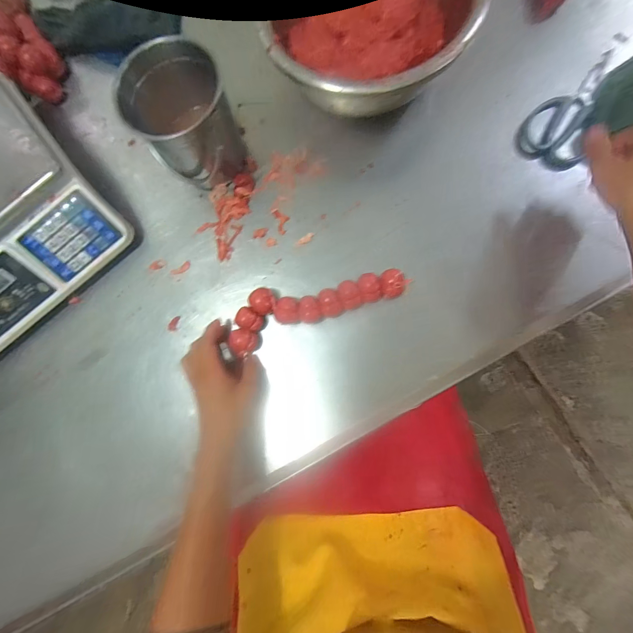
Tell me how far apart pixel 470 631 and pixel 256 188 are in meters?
0.607

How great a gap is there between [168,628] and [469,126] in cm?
69.1

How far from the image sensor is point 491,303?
43.9 centimetres

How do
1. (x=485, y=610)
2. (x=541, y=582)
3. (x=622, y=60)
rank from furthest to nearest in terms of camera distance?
(x=541, y=582)
(x=622, y=60)
(x=485, y=610)

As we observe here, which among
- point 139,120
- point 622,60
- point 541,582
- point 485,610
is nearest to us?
point 485,610

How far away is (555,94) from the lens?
441 millimetres

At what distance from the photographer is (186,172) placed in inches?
17.46

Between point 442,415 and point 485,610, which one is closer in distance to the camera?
point 485,610

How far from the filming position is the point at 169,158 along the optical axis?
42.8 cm

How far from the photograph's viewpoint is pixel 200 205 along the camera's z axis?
47.8 cm

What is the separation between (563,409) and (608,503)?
0.382m

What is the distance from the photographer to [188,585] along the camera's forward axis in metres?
0.294

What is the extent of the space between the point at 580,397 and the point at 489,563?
44.46 inches

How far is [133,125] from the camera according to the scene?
387mm

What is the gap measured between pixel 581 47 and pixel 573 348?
1041mm

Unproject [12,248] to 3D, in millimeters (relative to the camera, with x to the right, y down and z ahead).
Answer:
(-418, -94, 423)

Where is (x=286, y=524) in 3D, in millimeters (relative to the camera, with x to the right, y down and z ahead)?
(-39, 274, 404)

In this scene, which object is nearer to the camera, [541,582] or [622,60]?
[622,60]

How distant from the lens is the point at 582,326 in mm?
1127

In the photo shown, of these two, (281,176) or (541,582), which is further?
(541,582)

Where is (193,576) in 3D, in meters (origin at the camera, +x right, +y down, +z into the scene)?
(-0.120, 0.254, 0.300)

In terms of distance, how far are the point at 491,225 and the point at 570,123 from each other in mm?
185

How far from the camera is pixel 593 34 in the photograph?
0.451m
